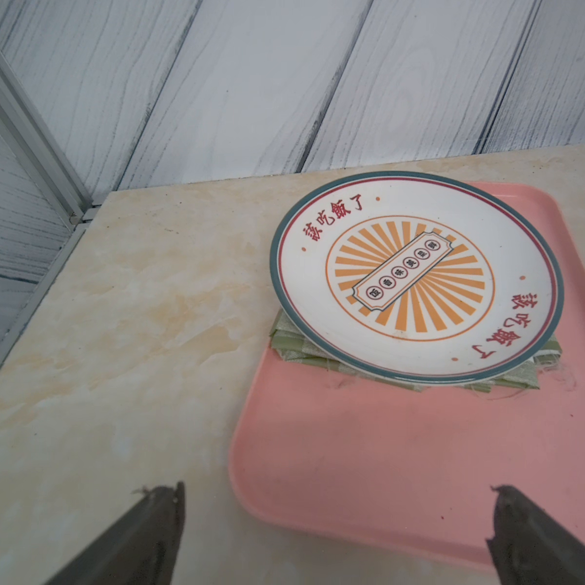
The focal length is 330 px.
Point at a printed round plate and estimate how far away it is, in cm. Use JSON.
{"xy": [417, 279], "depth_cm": 23.6}
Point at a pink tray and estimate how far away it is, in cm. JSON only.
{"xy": [365, 461], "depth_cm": 17.7}
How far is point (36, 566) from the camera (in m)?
0.156
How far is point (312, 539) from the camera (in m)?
0.156
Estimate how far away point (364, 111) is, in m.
0.371
